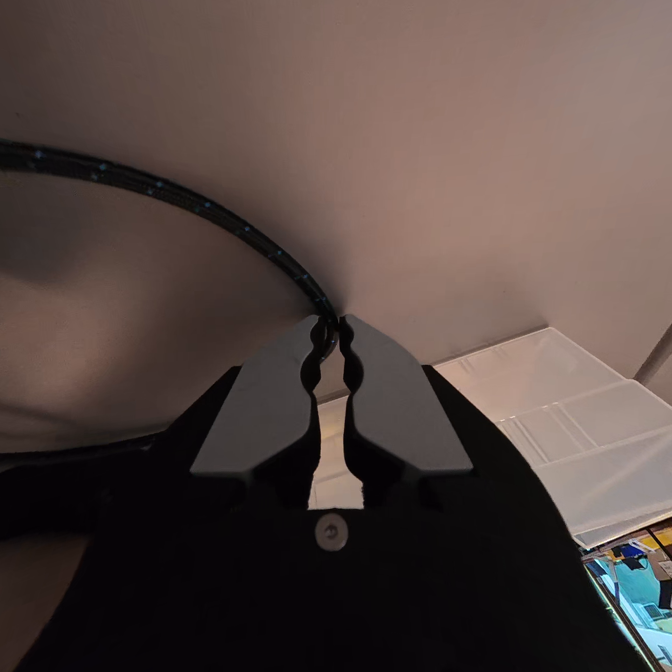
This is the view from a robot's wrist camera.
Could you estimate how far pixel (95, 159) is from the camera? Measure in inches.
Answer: 3.3
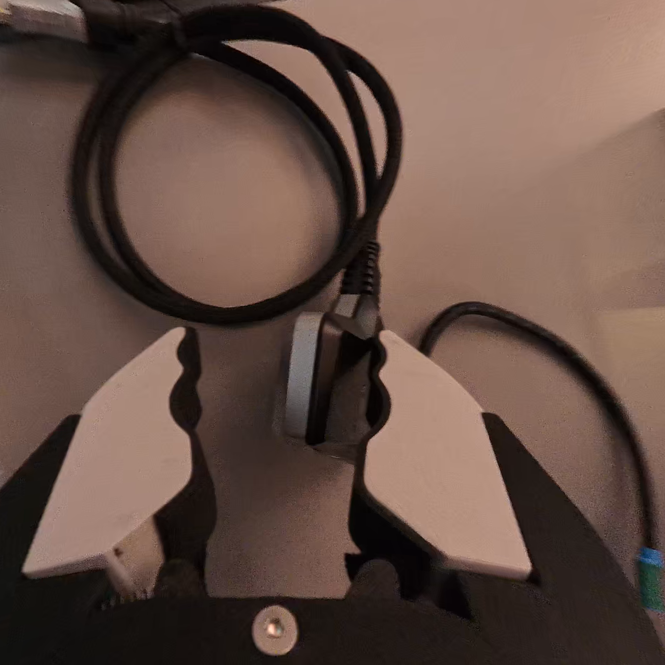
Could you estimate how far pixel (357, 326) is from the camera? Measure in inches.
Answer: 5.1
